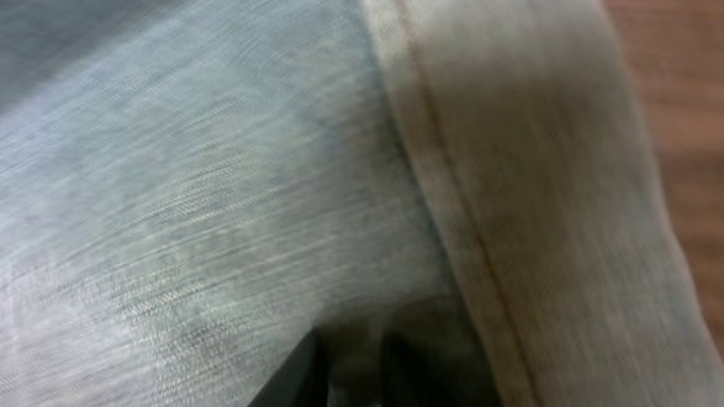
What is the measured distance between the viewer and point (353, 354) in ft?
0.295

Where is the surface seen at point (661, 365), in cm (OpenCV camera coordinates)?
(6.2, 3.3, 8.2)

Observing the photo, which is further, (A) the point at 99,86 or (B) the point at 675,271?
(A) the point at 99,86

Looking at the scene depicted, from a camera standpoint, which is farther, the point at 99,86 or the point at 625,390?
the point at 99,86

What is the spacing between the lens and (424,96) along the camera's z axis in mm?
88

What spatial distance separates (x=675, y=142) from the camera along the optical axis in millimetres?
81

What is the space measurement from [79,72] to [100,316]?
0.066 m

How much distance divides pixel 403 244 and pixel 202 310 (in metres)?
0.052

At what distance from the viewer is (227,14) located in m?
0.099

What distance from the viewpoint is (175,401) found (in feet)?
0.322

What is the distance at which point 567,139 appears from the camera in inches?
3.30

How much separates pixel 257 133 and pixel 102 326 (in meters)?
0.065

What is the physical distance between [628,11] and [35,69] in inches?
5.79

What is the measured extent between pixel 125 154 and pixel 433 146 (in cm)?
7.9

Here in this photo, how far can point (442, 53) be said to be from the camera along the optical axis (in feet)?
0.287

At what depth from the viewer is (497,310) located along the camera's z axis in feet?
0.285

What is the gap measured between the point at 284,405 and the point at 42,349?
88 mm

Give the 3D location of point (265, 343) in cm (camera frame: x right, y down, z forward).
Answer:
(-2.3, 3.3, 9.4)

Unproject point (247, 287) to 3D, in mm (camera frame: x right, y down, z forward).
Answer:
(-27, 20, 95)

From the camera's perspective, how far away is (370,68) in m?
0.091
